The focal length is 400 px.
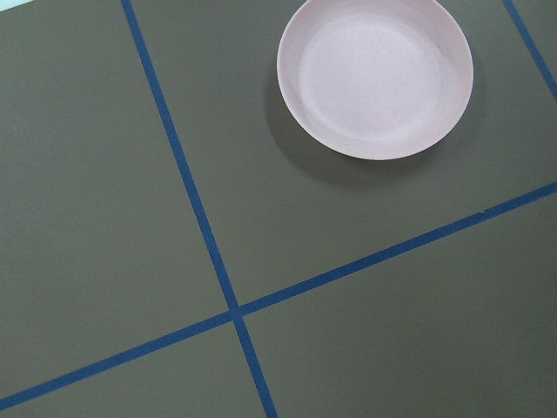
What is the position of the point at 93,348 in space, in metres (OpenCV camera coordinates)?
(-0.179, 0.134, 0.391)

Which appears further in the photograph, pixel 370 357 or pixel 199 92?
pixel 199 92

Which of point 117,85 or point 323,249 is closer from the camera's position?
point 323,249

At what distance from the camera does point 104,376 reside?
0.387 m

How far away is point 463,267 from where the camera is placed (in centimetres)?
40.6

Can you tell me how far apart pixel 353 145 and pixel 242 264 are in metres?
0.167

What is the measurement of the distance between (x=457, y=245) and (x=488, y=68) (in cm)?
20.0

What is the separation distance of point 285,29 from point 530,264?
35.8 cm

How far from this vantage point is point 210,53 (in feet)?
1.451

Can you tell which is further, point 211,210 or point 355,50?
point 355,50

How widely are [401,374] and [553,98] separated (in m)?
0.335

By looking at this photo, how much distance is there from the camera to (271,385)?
1.269ft

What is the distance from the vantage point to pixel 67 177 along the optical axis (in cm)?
41.8

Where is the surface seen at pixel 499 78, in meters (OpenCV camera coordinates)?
(0.242, -0.144, 0.440)

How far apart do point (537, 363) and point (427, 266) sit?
0.139m

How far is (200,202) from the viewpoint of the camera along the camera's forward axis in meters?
0.415

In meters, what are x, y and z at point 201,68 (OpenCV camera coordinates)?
(-0.084, -0.155, 0.439)

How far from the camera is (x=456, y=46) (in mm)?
426

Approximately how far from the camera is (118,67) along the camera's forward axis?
439 millimetres

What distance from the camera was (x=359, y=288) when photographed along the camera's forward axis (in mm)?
402

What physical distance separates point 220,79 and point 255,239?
0.178 meters
